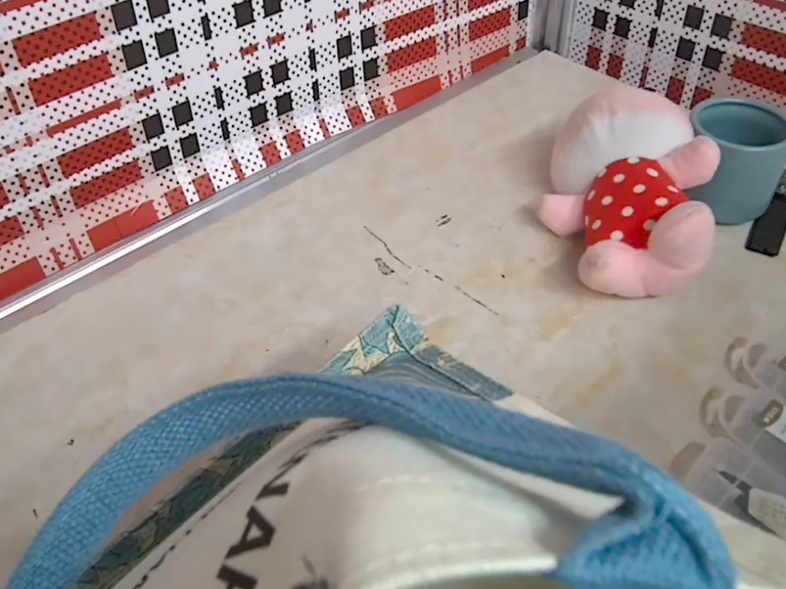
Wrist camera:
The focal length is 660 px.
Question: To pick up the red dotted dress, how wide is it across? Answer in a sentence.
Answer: The red dotted dress has a width of 7.1 centimetres.

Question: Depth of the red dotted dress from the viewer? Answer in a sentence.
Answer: The camera sees the red dotted dress at a depth of 48.8 centimetres.

